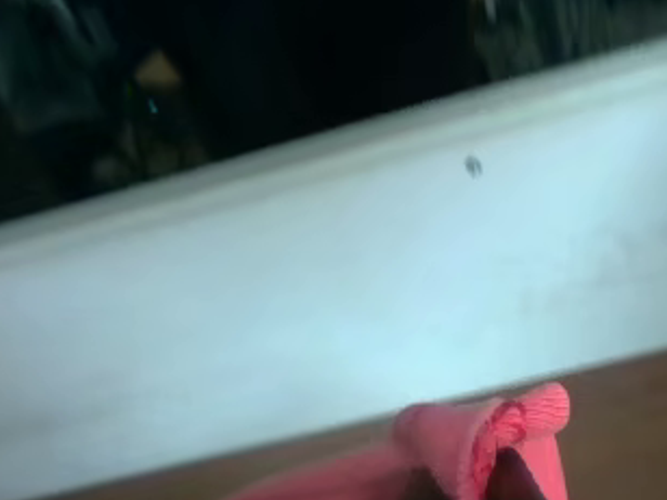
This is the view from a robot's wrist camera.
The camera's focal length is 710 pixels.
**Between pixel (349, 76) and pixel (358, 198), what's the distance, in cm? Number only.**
13.2

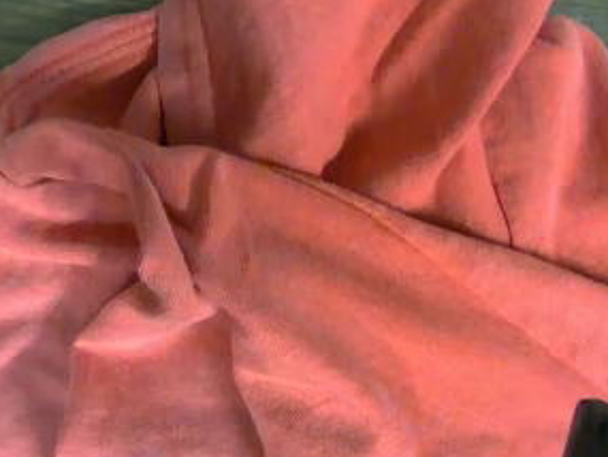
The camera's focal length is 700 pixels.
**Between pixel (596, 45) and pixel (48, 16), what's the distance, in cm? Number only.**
16.6

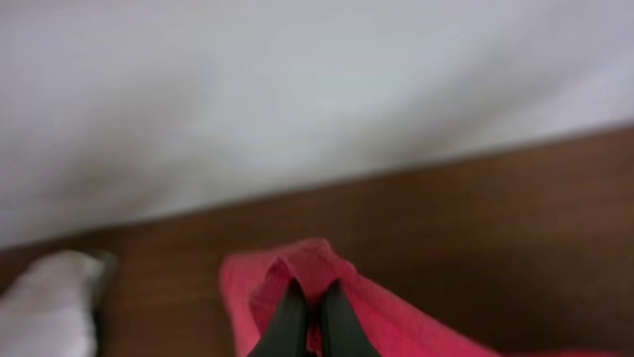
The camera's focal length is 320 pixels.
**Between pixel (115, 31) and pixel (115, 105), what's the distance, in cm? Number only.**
9.4

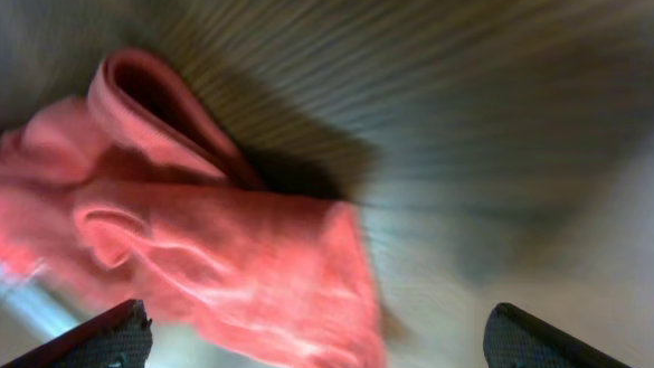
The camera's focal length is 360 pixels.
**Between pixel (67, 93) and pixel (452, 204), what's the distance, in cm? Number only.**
15.8

